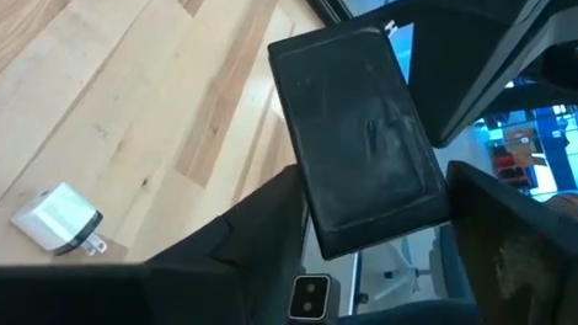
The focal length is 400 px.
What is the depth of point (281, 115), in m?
0.501
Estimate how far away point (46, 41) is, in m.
0.281
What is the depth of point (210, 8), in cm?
44.2
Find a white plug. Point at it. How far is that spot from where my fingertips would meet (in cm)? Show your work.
Where the fingertips would meet: pixel (380, 177), depth ≈ 11.0 cm
White plug: pixel (58, 219), depth ≈ 23.3 cm
Forward = object depth − fingertip depth = 23.3 − 11.0 = 12.3 cm
Right of the fingertips ≈ -17.9 cm
Down from the fingertips ≈ 4.7 cm
Total distance = √(forward² + right² + down²) = √(12.3² + (-17.9)² + 4.7²) = 22.2 cm
